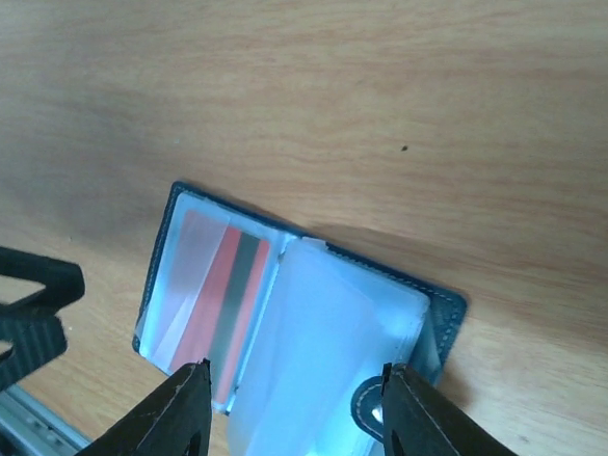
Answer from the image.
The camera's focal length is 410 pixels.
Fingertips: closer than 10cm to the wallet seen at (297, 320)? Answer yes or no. yes
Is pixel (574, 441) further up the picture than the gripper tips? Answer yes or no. no
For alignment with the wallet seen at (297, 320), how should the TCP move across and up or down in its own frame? right 0.1cm and down 3.5cm
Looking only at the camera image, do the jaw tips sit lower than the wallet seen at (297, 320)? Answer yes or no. yes
